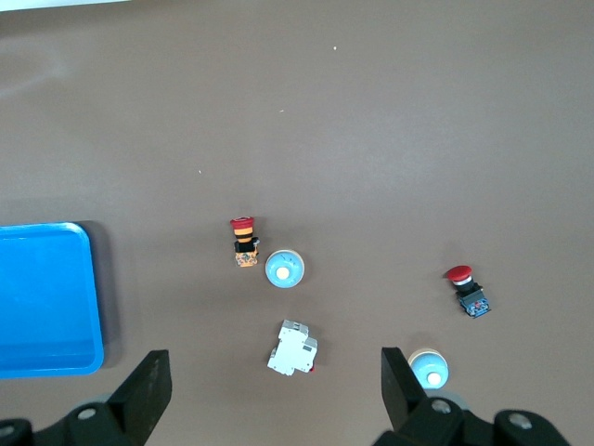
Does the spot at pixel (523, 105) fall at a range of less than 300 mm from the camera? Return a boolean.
False
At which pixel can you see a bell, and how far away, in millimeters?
(285, 268), 572 mm
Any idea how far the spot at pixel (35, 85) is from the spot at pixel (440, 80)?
665 mm.
